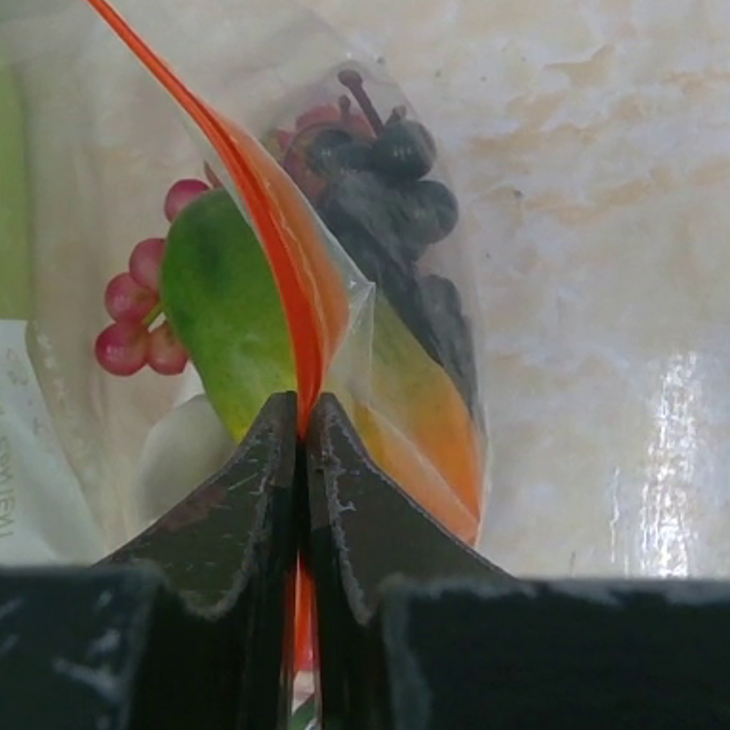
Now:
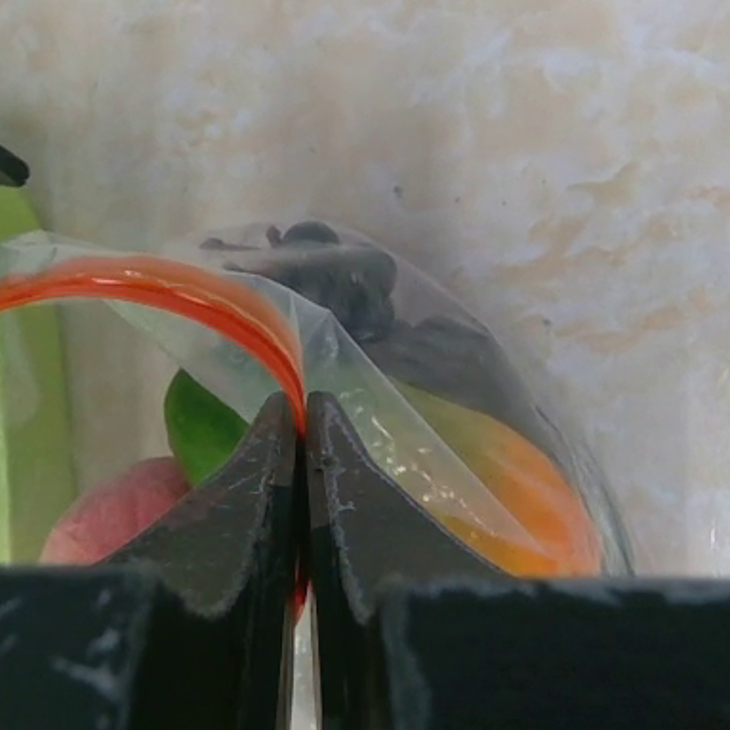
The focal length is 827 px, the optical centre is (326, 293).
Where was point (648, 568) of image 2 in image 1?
[600, 429]
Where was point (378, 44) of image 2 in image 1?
out of view
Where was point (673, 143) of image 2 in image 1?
[648, 30]
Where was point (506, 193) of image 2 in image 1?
[486, 69]
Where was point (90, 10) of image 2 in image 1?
out of view
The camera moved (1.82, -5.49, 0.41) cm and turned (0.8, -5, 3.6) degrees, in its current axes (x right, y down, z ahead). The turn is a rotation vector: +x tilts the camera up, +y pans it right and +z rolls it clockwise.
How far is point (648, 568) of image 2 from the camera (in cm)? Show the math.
Match in image 1: (600, 429)
Lens distortion: small
With the camera's turn undone = (600, 429) rotated by (-0.8, 5, -3.6) degrees = (692, 425)
Disparity in y = 425 - 568 = -143 px
Pixels from centre = 425 - 293 = 132 px
Depth = (focal length * move down - pixels from centre * move ahead) / disparity = (827 * (-5.49) - 132 * 0.41) / (-143) = (-4540.23 - 54.12) / (-143) = -4594.35 / (-143) = 32.1 cm
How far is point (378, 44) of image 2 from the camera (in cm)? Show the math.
Match in image 1: out of view, so can't triangulate
Depth: about 36.4 cm
